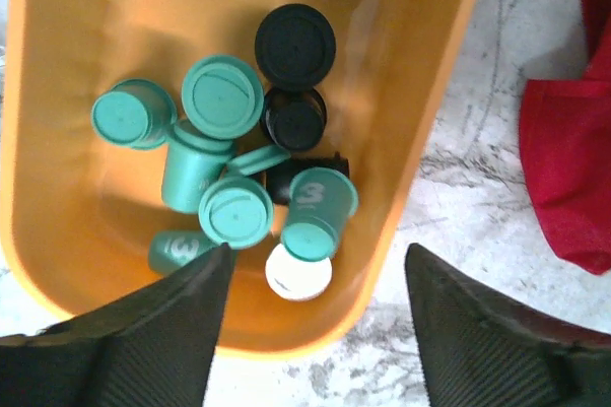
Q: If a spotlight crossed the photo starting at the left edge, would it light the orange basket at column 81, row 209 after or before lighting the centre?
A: before
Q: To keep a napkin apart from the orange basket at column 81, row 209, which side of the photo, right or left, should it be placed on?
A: right
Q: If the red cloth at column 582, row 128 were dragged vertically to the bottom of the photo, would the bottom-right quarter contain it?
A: yes
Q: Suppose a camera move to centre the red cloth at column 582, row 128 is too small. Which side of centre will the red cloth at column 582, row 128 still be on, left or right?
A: right
